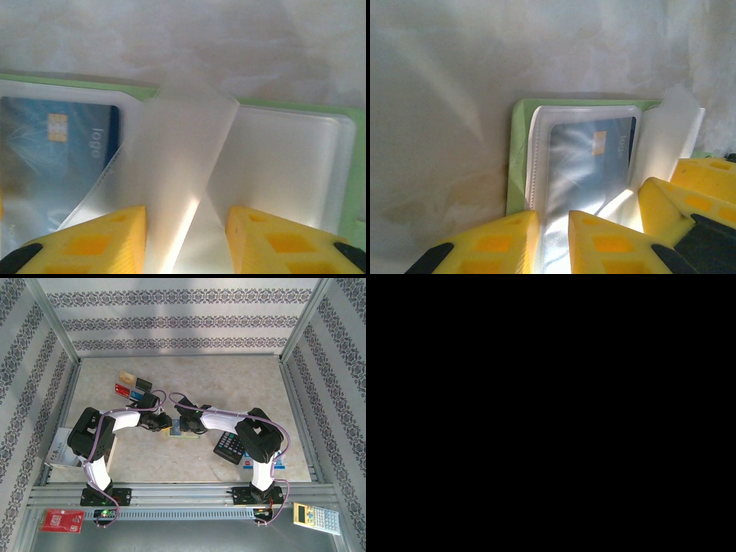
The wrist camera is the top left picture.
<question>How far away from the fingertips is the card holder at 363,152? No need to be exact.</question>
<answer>7 cm</answer>
